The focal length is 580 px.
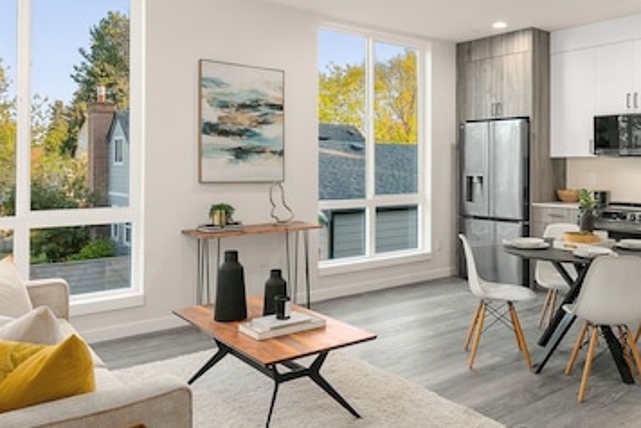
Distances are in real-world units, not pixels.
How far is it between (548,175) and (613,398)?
315 centimetres

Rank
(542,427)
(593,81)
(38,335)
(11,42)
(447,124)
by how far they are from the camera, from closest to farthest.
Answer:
(38,335) < (542,427) < (11,42) < (593,81) < (447,124)

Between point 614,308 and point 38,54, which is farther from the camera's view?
point 38,54

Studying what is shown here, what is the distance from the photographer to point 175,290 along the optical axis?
16.2 ft

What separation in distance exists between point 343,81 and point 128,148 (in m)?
2.16

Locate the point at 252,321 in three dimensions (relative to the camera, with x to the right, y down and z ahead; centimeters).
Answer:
(-32, 53, 309)

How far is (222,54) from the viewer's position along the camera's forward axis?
4.99m

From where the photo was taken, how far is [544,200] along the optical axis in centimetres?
577

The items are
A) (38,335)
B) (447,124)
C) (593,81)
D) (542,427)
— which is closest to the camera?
(38,335)

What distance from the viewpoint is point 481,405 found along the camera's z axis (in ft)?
10.3

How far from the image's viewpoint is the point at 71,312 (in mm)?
4561

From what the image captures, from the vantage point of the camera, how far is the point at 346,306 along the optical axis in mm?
5410

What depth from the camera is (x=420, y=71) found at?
251 inches

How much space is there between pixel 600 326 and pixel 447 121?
367 centimetres

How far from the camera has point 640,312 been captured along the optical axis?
303 cm

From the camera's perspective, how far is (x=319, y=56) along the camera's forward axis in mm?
5615

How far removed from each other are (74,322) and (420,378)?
2.56 metres

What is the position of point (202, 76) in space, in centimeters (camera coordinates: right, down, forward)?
(-94, -114, 490)

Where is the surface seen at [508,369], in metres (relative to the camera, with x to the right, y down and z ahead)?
(1.18, 0.97, 3.61)

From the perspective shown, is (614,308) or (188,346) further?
(188,346)

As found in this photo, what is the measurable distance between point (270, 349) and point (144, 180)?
2.42 meters

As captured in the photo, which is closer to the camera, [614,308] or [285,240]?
[614,308]

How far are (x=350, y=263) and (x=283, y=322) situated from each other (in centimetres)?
293
